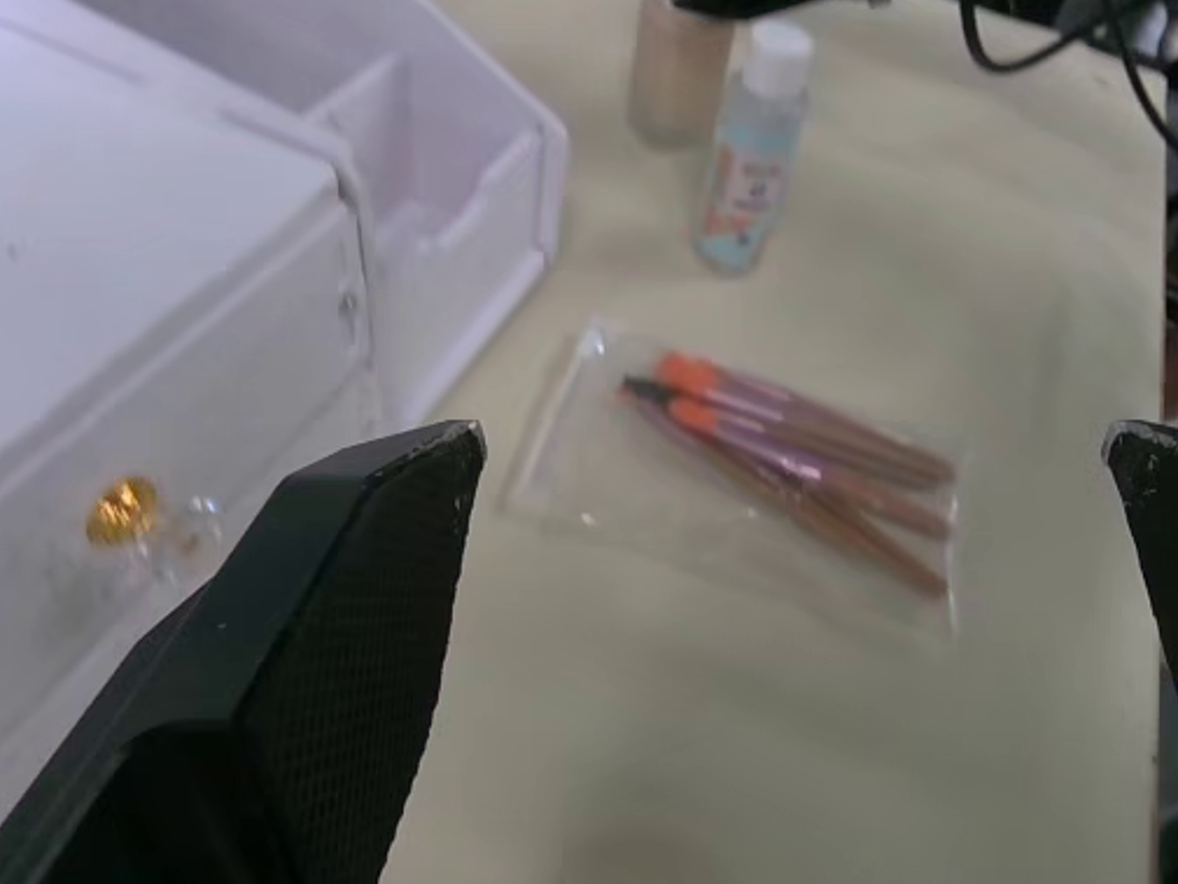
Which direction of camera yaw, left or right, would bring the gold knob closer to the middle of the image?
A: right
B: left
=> B
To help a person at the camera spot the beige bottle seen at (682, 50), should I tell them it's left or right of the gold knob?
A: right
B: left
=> A
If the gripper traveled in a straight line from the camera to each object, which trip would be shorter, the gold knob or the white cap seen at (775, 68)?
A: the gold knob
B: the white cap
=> A
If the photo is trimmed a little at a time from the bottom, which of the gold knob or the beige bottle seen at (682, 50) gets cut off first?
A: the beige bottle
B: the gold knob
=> B
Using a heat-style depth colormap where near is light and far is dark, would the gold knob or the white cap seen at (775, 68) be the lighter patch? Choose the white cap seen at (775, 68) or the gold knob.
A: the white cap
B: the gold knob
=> B
